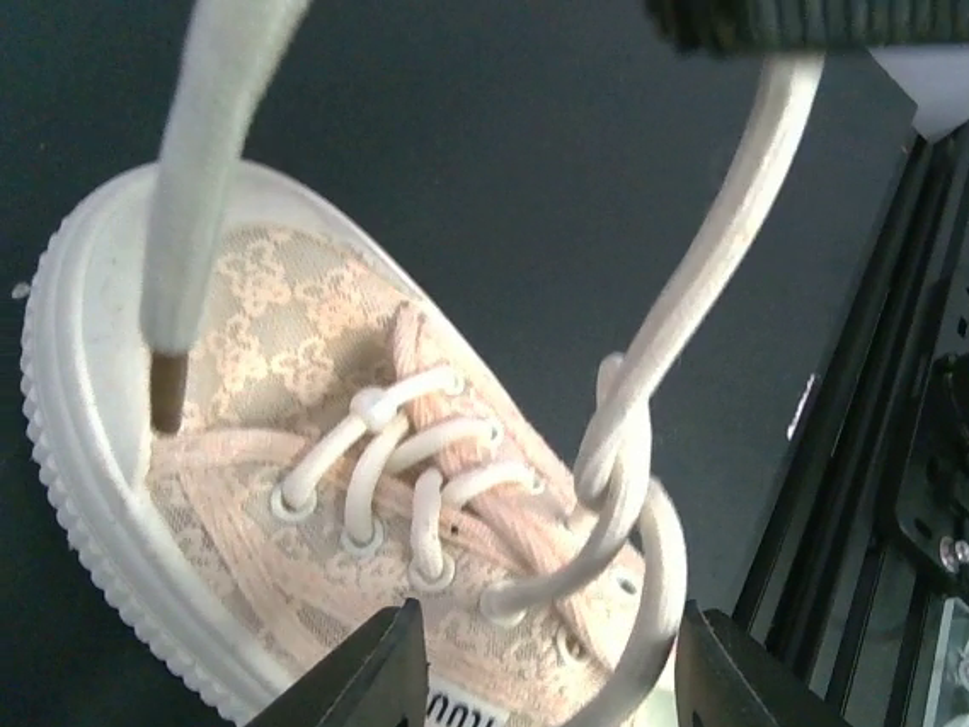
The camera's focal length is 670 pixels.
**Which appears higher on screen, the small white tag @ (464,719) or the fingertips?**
In the picture, the fingertips appear higher than the small white tag @ (464,719).

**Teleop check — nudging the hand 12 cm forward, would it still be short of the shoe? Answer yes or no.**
no

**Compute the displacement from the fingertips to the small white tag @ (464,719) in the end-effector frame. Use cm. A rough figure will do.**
Roughly 2 cm to the left, 3 cm down and 1 cm forward.

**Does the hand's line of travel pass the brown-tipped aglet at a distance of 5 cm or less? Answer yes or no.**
no

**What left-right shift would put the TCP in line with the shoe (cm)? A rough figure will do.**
It's 4 cm to the left.

